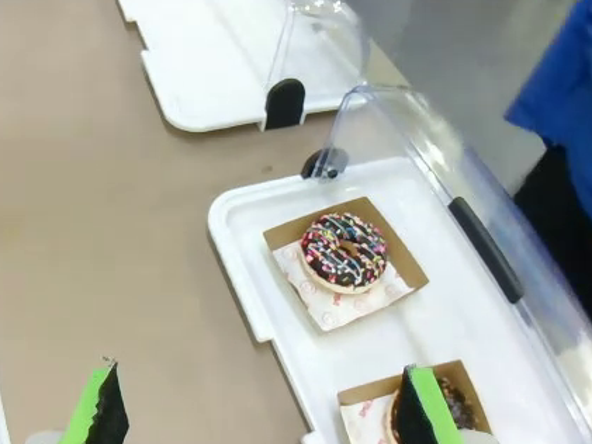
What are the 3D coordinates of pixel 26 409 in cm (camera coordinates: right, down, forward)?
(-24.9, 17.5, 40.6)

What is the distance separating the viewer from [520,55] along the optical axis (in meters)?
2.87

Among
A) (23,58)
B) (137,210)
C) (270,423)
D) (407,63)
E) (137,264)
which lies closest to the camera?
(270,423)

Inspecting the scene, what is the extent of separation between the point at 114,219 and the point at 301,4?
0.33 meters

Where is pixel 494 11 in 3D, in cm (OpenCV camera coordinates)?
(139.8, -145.5, 316.7)

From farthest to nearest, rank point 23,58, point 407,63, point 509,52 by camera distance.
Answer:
point 509,52 → point 407,63 → point 23,58

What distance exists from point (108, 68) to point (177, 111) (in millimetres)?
167

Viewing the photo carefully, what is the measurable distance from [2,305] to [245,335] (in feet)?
0.84

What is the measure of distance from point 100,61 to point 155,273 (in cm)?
38.0

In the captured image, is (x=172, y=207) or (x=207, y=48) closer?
(x=172, y=207)

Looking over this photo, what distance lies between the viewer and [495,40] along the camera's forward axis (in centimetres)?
290.5

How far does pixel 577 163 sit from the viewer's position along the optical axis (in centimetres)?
62.1

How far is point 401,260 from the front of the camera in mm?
557

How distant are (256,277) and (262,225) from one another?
0.07 metres

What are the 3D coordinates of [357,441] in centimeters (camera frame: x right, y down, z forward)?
(5.9, 19.9, 43.2)

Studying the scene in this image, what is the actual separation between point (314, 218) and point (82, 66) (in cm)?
42.6

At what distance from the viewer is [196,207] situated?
1.903ft

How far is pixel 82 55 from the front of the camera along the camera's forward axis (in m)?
0.71

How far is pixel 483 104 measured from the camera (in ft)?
7.98

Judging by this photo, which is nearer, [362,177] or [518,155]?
[362,177]

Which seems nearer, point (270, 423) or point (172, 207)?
point (270, 423)

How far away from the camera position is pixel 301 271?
0.53 m

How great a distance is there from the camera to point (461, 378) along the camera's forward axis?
0.48 meters
